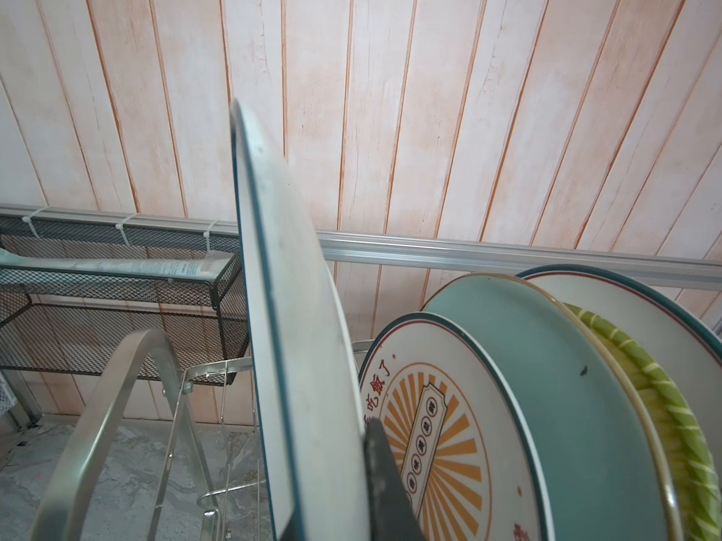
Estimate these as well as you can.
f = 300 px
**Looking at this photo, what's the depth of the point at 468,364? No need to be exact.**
about 0.17 m

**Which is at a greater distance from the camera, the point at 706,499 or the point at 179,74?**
the point at 179,74

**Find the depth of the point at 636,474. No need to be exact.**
about 0.12 m

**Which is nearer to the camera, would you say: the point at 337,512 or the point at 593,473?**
the point at 337,512

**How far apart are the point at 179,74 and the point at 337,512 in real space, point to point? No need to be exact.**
about 0.44 m

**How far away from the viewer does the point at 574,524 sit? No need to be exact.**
about 0.14 m

